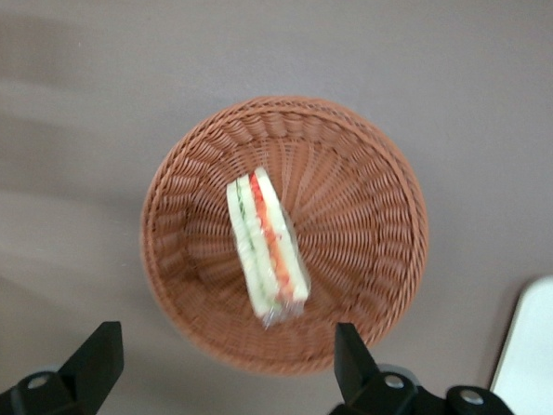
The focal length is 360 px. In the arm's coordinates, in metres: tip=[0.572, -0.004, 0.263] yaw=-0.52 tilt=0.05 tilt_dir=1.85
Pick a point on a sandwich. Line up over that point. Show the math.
Sandwich: pixel (267, 247)
Spot straight below the gripper: (251, 245)
Offset right in the image: about 0.014 m
Offset up in the image: about -0.001 m
Image right, in the arm's axes = (cos(yaw), sin(yaw)) = (cos(-0.52), sin(-0.52)) = (0.868, -0.497)
Image up, in the arm's axes = (-sin(yaw), cos(yaw)) = (0.497, 0.868)
Move = offset right * image right + offset up * image up = 0.014 * (0.868, -0.497) + (-0.001) * (0.497, 0.868) = (0.012, -0.008) m
Goal = tip + move = (0.572, -0.004) + (0.012, -0.008) = (0.584, -0.012) m
Length of the move = sqrt(0.012^2 + (-0.008)^2) = 0.014 m
Lined up already (within 0.02 m)? 0.014 < 0.02, so yes
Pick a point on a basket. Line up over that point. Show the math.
Basket: pixel (367, 183)
Spot straight below the gripper: (251, 245)
Offset right in the image: about 0.125 m
Offset up in the image: about 0.052 m
Image right, in the arm's axes = (cos(yaw), sin(yaw)) = (cos(-0.52), sin(-0.52)) = (0.868, -0.497)
Image up, in the arm's axes = (-sin(yaw), cos(yaw)) = (0.497, 0.868)
Move = offset right * image right + offset up * image up = 0.125 * (0.868, -0.497) + 0.052 * (0.497, 0.868) = (0.134, -0.017) m
Goal = tip + move = (0.572, -0.004) + (0.134, -0.017) = (0.706, -0.021) m
Length of the move = sqrt(0.134^2 + (-0.017)^2) = 0.135 m
Lined up already (within 0.02 m)? 0.135 >= 0.02, so no
